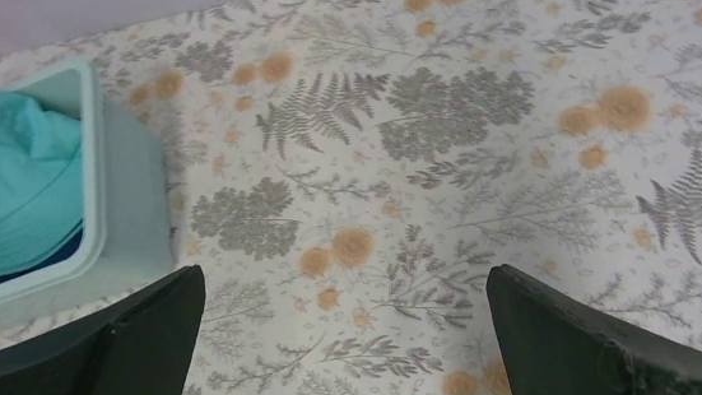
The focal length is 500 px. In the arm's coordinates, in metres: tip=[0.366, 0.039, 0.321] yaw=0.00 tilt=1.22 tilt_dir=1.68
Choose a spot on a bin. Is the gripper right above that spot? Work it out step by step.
Bin: pixel (129, 214)
Spot straight below the gripper: (452, 344)
Offset right in the picture ≈ -0.284 m
Offset up in the picture ≈ 0.117 m
Picture right, in the arm's axes = (cos(yaw), sin(yaw)) = (cos(0.00), sin(0.00)) = (1.000, 0.000)
Picture up, in the arm's axes = (-sin(yaw), cos(yaw)) = (0.000, 1.000)
Move = offset right × picture right + offset up × picture up = -0.284 × (1.000, 0.000) + 0.117 × (0.000, 1.000) = (-0.284, 0.117) m
Goal = tip + move = (0.366, 0.039) + (-0.284, 0.117) = (0.082, 0.156) m
Length of the move = √((-0.284)² + 0.117²) = 0.307 m
Lined up (within 0.02 m)? 0.307 ≥ 0.02, so no
